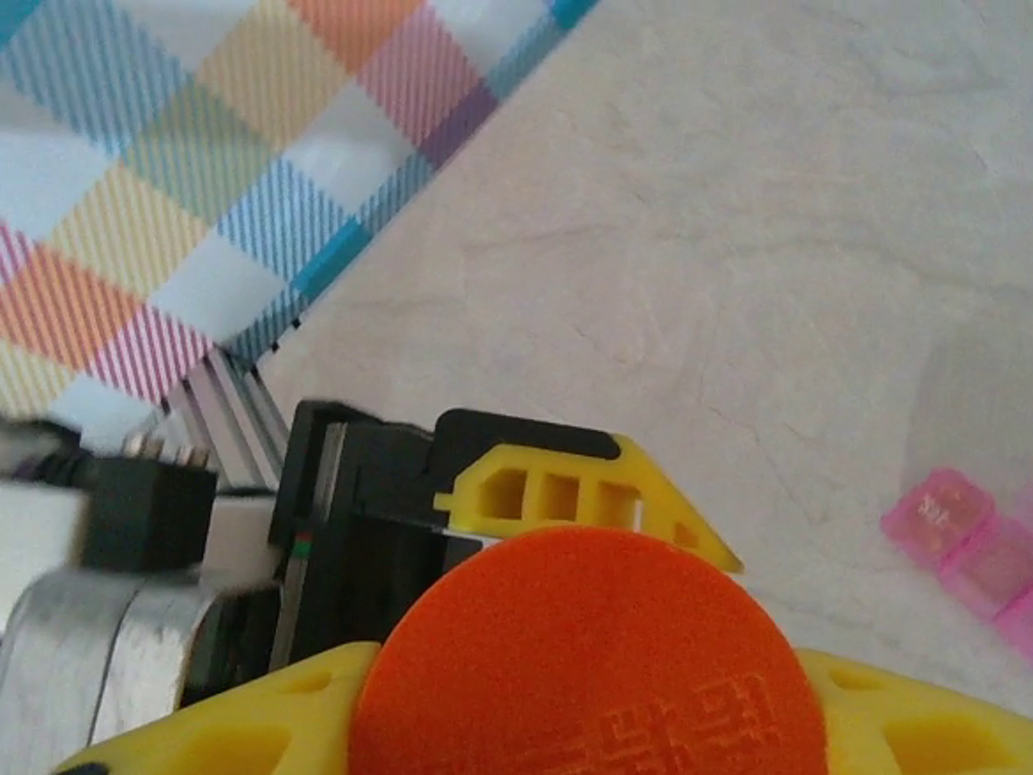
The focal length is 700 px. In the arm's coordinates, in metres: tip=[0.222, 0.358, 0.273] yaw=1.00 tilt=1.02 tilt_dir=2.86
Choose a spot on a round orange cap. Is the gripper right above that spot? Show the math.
Round orange cap: pixel (593, 708)
Going straight down, the gripper lands at: (551, 689)
Error right in the image ≈ 0.014 m
Error up in the image ≈ -0.004 m
Image right, in the arm's axes = (cos(yaw), sin(yaw)) = (cos(1.00), sin(1.00)) = (0.540, 0.841)
Image up, in the arm's axes = (-sin(yaw), cos(yaw)) = (-0.841, 0.540)
Move = error right * image right + error up * image up = 0.014 * (0.540, 0.841) + (-0.004) * (-0.841, 0.540) = (0.011, 0.010) m
Goal = tip + move = (0.222, 0.358) + (0.011, 0.010) = (0.233, 0.368) m
Distance to move = sqrt(0.011^2 + 0.010^2) = 0.015 m
Lined up (within 0.02 m)? 0.015 < 0.02, so yes
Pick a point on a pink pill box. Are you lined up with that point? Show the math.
Pink pill box: pixel (1026, 567)
Going straight down, the gripper lands at: (551, 689)
Error right in the image ≈ 0.099 m
Error up in the image ≈ 0.067 m
Image right, in the arm's axes = (cos(yaw), sin(yaw)) = (cos(1.00), sin(1.00)) = (0.540, 0.841)
Image up, in the arm's axes = (-sin(yaw), cos(yaw)) = (-0.841, 0.540)
Move = error right * image right + error up * image up = 0.099 * (0.540, 0.841) + 0.067 * (-0.841, 0.540) = (-0.003, 0.119) m
Goal = tip + move = (0.222, 0.358) + (-0.003, 0.119) = (0.219, 0.477) m
Distance to move = sqrt((-0.003)^2 + 0.119^2) = 0.119 m
Lined up (within 0.02 m)? 0.119 >= 0.02, so no
